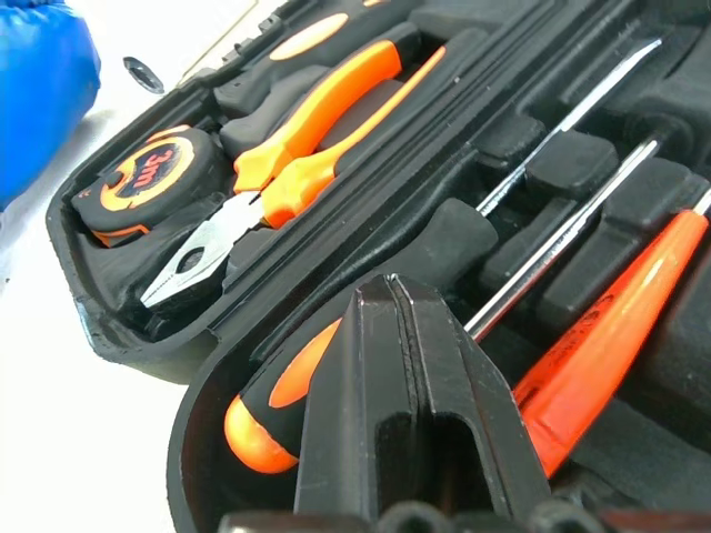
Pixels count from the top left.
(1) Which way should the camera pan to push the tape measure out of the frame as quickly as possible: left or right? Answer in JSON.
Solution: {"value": "right"}
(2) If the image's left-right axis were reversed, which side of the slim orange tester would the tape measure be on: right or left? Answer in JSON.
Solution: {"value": "right"}
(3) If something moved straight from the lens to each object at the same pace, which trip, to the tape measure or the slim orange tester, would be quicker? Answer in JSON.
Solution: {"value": "the slim orange tester"}
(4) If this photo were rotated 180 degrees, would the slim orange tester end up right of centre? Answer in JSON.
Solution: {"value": "no"}
